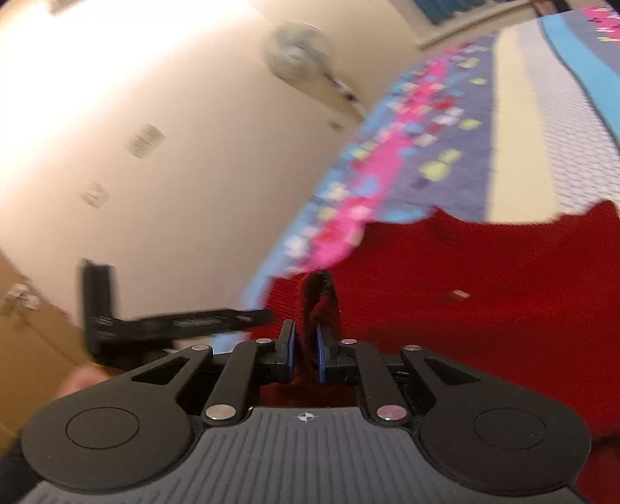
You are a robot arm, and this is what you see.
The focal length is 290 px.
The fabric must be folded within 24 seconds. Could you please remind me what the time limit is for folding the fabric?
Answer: The time limit is 24 seconds.
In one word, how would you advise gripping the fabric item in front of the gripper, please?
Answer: Gently
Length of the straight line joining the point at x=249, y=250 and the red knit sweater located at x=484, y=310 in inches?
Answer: 54
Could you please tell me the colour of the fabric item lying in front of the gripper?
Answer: Dark red
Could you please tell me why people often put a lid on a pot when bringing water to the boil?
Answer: A lid keeps heat in, so the water boils sooner.
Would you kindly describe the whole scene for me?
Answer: A piece of clothing or similar soft fabric is spread out on a patterned cover with flowers and stripes, with a black gripper in the foreground. Another black device reaches in from the left, and a fan and wall plates can be seen against a pale wall behind.
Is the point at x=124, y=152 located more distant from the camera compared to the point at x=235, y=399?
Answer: Yes.
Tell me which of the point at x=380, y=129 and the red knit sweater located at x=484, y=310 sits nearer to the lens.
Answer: red knit sweater located at x=484, y=310
